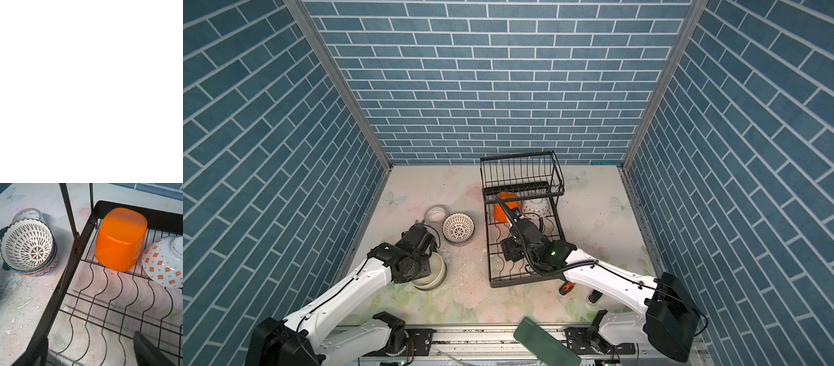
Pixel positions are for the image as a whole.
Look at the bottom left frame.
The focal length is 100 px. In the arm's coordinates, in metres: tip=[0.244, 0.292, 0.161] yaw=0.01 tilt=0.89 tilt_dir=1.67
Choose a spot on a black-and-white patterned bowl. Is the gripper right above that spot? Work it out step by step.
Black-and-white patterned bowl: at (27, 246)
Where the gripper would land: (95, 332)
Gap right in the picture ≈ -0.167 m
Gap up in the picture ≈ 0.189 m
Picture right, in the arm's axes = (cos(yaw), sin(yaw)) = (cos(0.01), sin(0.01)) = (1.000, 0.010)
Picture up, in the arm's axes = (-sin(yaw), cos(yaw)) = (-0.010, 1.000)
Move = gap right × picture right + gap up × picture up = -0.167 × (1.000, 0.010) + 0.189 × (-0.010, 1.000) = (-0.169, 0.187) m
Goal = tip + move = (0.244, 0.292) + (-0.169, 0.187) = (0.075, 0.479) m
Distance to move = √((-0.169)² + 0.187²) = 0.252 m
Lined up (within 0.02 m)? 0.252 ≥ 0.02, so no
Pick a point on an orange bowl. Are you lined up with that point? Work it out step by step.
Orange bowl: at (119, 241)
Where the gripper would land: (95, 332)
Gap right in the picture ≈ 0.052 m
Gap up in the picture ≈ 0.144 m
Picture right, in the arm's axes = (cos(yaw), sin(yaw)) = (cos(0.01), sin(0.01)) = (1.000, 0.010)
Picture up, in the arm's axes = (-sin(yaw), cos(yaw)) = (-0.010, 1.000)
Move = gap right × picture right + gap up × picture up = 0.052 × (1.000, 0.010) + 0.144 × (-0.010, 1.000) = (0.051, 0.145) m
Goal = tip + move = (0.244, 0.292) + (0.051, 0.145) = (0.295, 0.437) m
Distance to move = √(0.051² + 0.145²) = 0.154 m
Lined up (within 0.02 m)? 0.154 ≥ 0.02, so no
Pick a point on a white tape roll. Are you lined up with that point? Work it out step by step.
White tape roll: at (29, 214)
Where the gripper would land: (95, 332)
Gap right in the picture ≈ -0.208 m
Gap up in the picture ≈ 0.330 m
Picture right, in the arm's axes = (cos(yaw), sin(yaw)) = (cos(0.01), sin(0.01)) = (1.000, 0.010)
Picture up, in the arm's axes = (-sin(yaw), cos(yaw)) = (-0.010, 1.000)
Move = gap right × picture right + gap up × picture up = -0.208 × (1.000, 0.010) + 0.330 × (-0.010, 1.000) = (-0.211, 0.328) m
Goal = tip + move = (0.244, 0.292) + (-0.211, 0.328) = (0.033, 0.620) m
Distance to move = √((-0.211)² + 0.328²) = 0.390 m
Lined up (within 0.02 m)? 0.390 ≥ 0.02, so no
